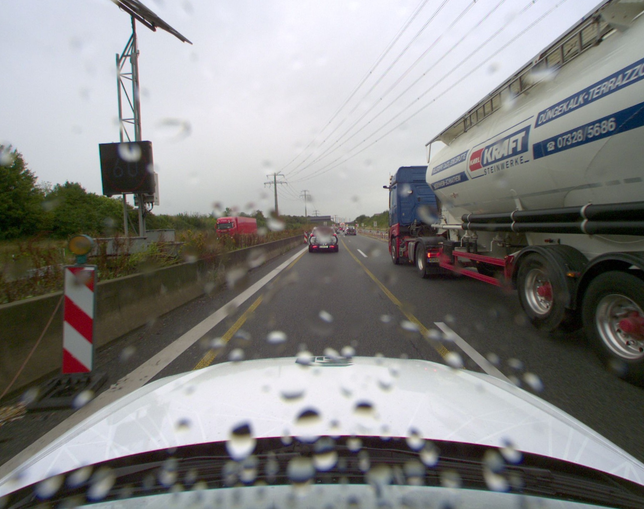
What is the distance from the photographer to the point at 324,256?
1800 centimetres

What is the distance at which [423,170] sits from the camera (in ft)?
41.3

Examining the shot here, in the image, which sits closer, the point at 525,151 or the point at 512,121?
the point at 525,151

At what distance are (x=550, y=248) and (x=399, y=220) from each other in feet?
27.6

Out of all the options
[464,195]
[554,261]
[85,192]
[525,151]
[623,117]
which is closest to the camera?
[623,117]

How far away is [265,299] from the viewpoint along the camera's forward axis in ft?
24.5

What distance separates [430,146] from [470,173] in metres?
2.71

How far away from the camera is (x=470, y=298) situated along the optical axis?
7.23 metres

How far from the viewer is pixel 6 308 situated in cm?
338

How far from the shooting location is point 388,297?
7608 millimetres

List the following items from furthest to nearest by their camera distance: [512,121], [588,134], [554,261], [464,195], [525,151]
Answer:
[464,195]
[512,121]
[525,151]
[554,261]
[588,134]

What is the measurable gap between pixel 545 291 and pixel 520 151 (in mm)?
1900

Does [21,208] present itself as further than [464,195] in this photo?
Yes

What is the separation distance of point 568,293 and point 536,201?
1339 millimetres

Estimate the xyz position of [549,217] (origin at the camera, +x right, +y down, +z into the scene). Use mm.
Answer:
(2920, -473, 4436)

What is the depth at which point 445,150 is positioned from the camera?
8107 millimetres

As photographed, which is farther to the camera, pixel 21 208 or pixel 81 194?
pixel 81 194

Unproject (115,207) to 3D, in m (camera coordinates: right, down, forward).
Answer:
(-30.28, -6.91, 50.02)

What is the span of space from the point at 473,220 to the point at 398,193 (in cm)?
623

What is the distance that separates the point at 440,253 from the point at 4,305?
27.6ft

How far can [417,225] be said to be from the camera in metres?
12.6

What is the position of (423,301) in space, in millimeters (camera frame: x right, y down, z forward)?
(2028, 912, 7052)

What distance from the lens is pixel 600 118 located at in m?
3.33
